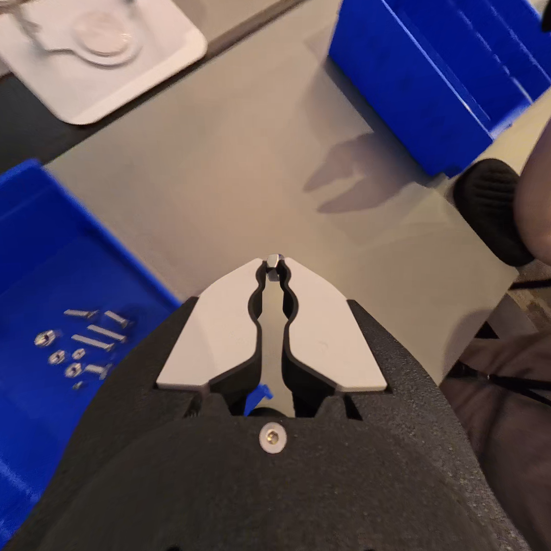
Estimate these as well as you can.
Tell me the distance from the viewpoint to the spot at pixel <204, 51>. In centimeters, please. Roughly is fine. approx. 33 centimeters
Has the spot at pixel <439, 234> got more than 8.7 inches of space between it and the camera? yes
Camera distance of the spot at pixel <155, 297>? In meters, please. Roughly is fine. approx. 0.28 meters
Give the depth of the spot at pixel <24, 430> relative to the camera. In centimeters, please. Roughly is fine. approx. 23 centimeters
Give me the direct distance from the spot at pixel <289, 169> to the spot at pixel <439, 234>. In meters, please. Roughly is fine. approx. 0.26 meters
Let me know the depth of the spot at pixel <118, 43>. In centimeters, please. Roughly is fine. approx. 30 centimeters
